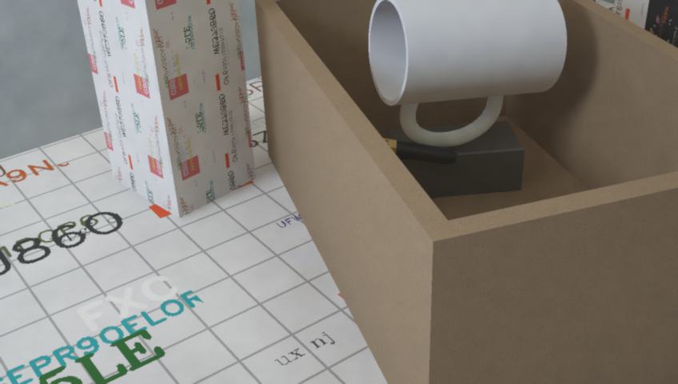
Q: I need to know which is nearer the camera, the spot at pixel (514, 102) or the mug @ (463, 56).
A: That's the mug @ (463, 56).
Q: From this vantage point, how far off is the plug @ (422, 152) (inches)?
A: The camera is 21.2 inches from the plug @ (422, 152).
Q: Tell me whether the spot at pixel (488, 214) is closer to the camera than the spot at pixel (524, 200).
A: Yep.
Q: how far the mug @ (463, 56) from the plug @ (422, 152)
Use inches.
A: It's about 3.0 inches.
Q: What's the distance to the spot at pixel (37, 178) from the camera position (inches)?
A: Estimated at 24.0 inches.
